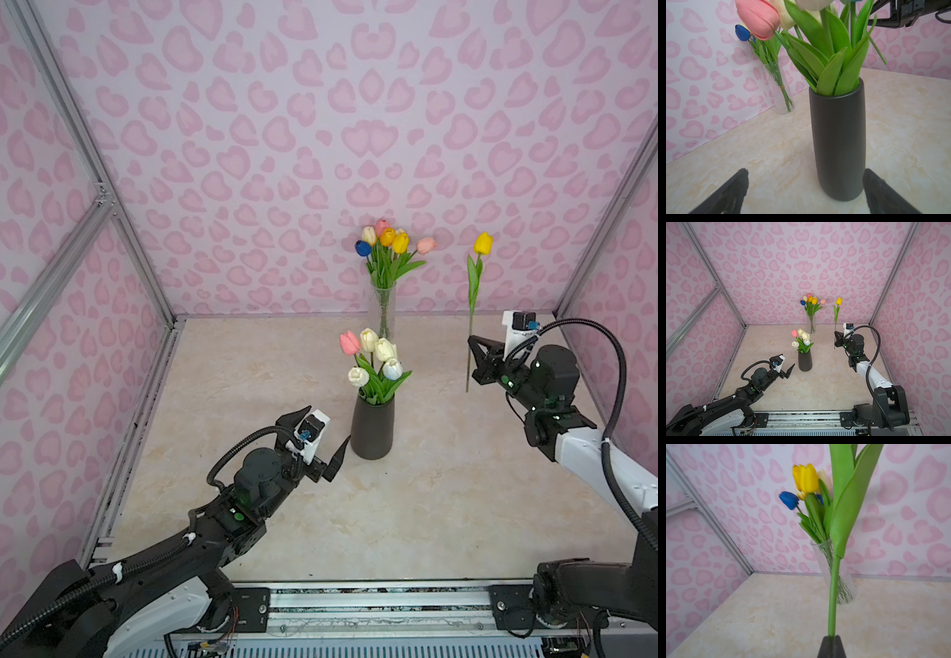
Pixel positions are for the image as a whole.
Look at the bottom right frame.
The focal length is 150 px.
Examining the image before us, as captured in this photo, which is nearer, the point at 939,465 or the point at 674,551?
the point at 939,465

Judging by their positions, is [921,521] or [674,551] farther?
[674,551]

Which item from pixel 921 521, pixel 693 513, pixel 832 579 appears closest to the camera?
pixel 832 579

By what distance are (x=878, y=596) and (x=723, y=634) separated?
21.36 inches

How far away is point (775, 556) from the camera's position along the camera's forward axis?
28.74 inches

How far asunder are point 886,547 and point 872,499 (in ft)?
0.463

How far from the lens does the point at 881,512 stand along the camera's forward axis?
37.3 cm

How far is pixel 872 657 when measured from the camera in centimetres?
28.4

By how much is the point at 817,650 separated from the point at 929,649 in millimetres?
244

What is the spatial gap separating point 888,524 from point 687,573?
0.832 m

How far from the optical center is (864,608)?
381 millimetres

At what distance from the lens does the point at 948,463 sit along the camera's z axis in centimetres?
25.9

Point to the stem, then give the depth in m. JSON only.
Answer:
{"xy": [833, 599], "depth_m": 0.092}

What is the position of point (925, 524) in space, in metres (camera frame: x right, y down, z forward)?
(0.288, -0.062, 0.330)

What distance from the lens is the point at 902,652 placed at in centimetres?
26.6

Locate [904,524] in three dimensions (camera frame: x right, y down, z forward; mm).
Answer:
(251, -64, 357)

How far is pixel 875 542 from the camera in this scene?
42.5 cm

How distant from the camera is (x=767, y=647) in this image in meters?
0.427
